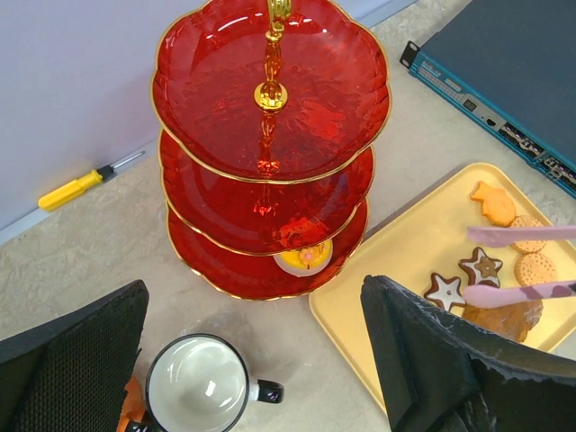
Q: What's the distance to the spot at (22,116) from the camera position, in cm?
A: 38 centimetres
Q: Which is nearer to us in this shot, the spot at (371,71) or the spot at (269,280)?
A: the spot at (371,71)
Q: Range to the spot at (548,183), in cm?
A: 51 centimetres
